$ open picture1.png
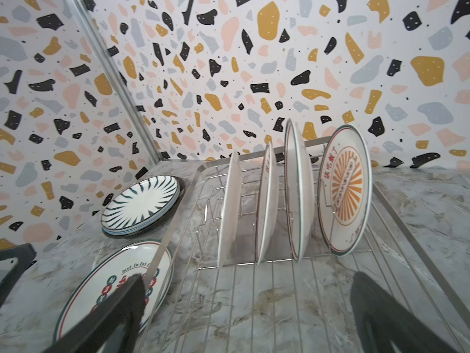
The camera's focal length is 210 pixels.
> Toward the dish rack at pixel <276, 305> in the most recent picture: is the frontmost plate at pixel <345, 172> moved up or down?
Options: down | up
down
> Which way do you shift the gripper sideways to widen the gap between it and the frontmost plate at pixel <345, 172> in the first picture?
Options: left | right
left
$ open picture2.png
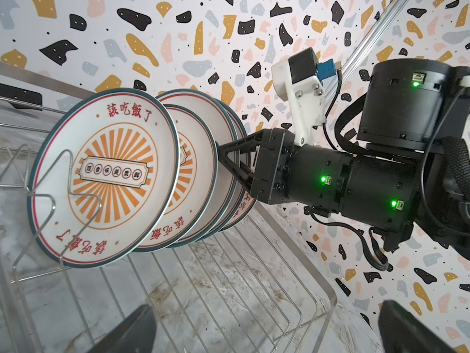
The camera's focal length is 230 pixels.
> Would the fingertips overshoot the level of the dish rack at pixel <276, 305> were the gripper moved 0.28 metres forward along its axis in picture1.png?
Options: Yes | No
Yes
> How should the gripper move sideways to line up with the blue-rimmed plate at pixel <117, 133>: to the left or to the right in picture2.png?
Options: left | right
left
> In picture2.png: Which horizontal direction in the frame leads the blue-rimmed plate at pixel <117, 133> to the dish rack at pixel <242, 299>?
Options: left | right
right
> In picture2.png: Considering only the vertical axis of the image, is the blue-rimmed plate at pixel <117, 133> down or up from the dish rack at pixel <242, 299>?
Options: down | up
up
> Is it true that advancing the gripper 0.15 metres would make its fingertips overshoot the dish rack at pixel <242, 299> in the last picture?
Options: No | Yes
No
